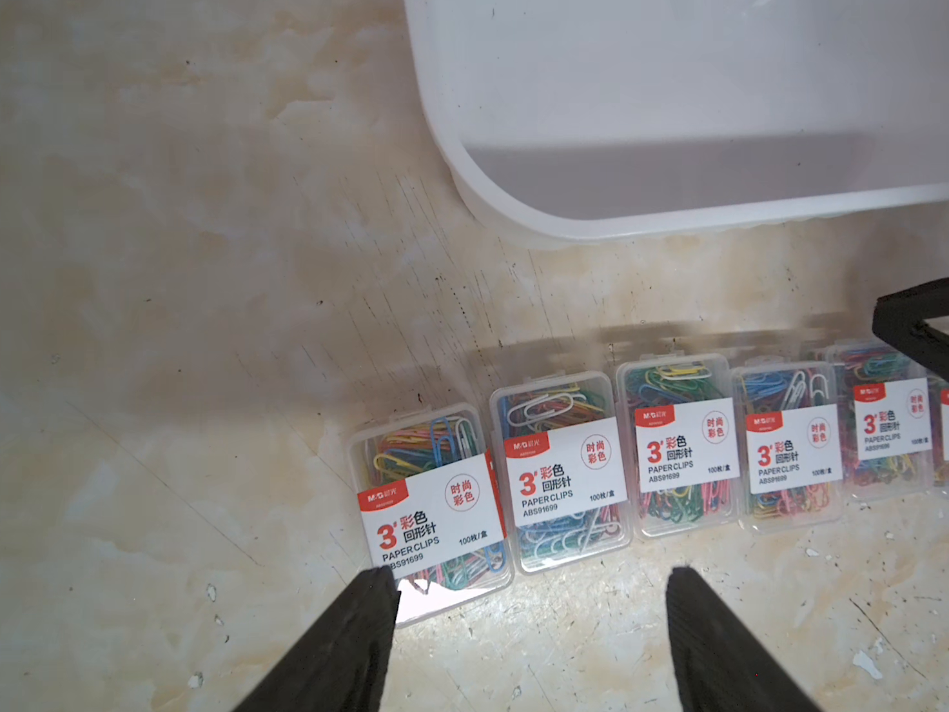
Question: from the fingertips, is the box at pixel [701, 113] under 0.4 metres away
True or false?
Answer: true

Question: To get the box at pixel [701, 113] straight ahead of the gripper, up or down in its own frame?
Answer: up

